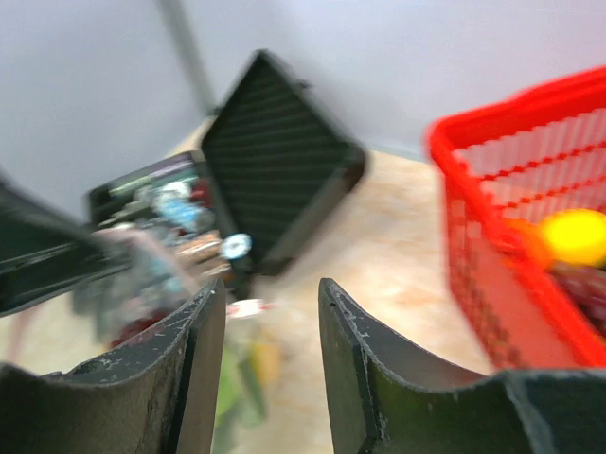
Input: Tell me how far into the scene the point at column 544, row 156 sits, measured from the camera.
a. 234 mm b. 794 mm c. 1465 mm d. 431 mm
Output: d
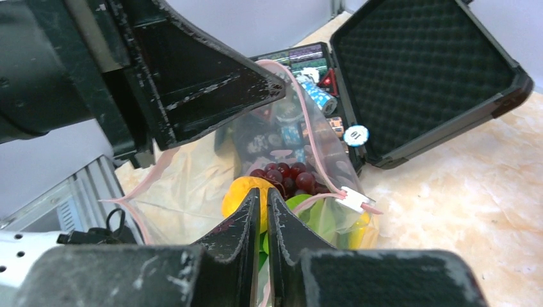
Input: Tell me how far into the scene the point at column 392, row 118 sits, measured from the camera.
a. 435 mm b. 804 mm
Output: a
